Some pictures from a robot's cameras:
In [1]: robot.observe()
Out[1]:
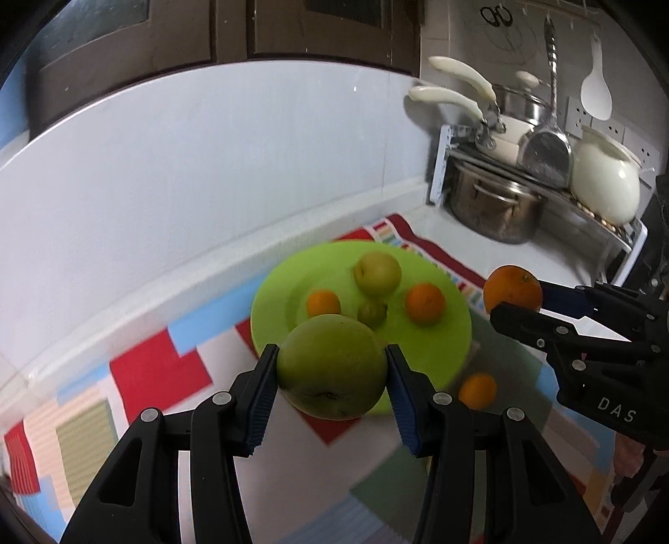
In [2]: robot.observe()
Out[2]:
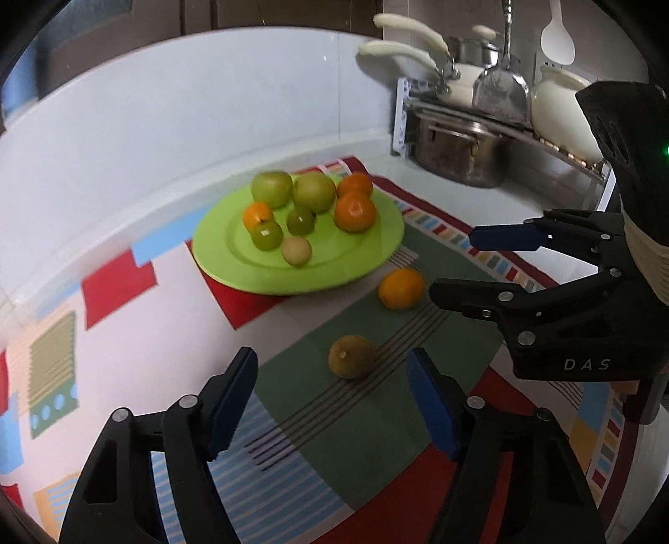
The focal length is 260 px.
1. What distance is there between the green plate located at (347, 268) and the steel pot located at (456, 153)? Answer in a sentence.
In the real scene, the green plate located at (347, 268) and the steel pot located at (456, 153) are separated by 31.2 cm, point to point.
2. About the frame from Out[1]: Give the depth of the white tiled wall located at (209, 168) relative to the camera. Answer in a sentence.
From the look of it, the white tiled wall located at (209, 168) is 20.4 cm from the camera.
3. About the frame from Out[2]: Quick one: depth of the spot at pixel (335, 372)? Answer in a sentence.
The camera depth at the spot at pixel (335, 372) is 14.8 cm.
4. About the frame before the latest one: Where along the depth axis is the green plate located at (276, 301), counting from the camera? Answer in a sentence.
The green plate located at (276, 301) lies at roughly 25.7 cm from the camera.
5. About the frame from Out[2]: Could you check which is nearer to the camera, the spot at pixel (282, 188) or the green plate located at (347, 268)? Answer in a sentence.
In the depth comparison of the spot at pixel (282, 188) and the green plate located at (347, 268), the closer one is the green plate located at (347, 268).
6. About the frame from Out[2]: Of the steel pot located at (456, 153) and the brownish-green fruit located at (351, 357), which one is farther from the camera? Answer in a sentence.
In terms of distance to the camera, between the brownish-green fruit located at (351, 357) and the steel pot located at (456, 153) the larger belongs to the steel pot.
